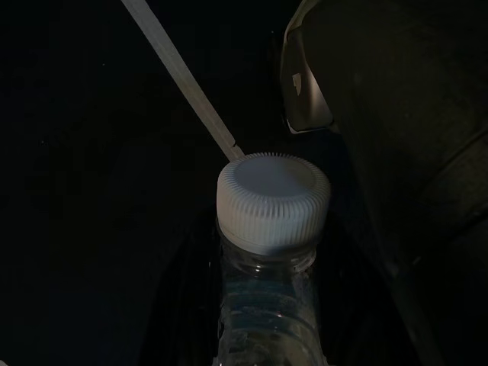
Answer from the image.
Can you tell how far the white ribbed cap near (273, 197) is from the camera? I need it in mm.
Around 70 millimetres.
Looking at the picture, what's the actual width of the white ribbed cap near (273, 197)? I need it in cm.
Around 2.6 centimetres.
